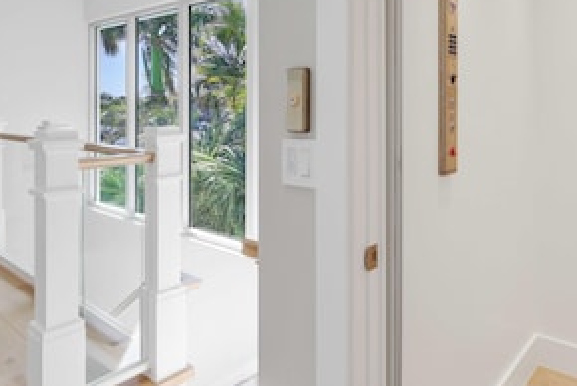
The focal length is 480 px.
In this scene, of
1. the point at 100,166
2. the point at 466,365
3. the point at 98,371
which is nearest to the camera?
the point at 466,365

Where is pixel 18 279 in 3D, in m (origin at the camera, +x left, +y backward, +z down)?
(1.74, -3.45, 0.51)

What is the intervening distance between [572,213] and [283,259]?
163 cm

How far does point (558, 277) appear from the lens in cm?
221

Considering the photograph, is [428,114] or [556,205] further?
[556,205]

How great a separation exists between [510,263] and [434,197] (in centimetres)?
81

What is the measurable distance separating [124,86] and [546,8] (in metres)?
4.27

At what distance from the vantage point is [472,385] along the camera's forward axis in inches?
68.0

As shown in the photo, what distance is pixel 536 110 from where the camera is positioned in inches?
84.0

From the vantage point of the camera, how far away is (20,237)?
463 centimetres

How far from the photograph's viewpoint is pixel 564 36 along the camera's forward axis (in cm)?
199

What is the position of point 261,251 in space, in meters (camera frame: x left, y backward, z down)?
(0.06, -1.21, 0.13)

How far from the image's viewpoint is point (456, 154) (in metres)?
1.47

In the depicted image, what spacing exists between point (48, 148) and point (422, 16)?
1.40 metres

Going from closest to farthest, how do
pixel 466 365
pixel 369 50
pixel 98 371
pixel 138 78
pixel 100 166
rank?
1. pixel 369 50
2. pixel 466 365
3. pixel 100 166
4. pixel 98 371
5. pixel 138 78

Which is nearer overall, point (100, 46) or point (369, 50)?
point (369, 50)

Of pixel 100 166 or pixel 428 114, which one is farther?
pixel 100 166

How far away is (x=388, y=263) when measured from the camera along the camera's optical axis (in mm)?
1117

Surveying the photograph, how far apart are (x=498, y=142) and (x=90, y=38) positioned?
4.97 m

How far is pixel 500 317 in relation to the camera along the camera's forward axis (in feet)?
6.31

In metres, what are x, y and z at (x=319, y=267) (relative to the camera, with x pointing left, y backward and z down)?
(-0.07, -1.06, 0.15)

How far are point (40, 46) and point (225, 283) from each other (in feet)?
10.7

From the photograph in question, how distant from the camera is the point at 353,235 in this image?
1004mm
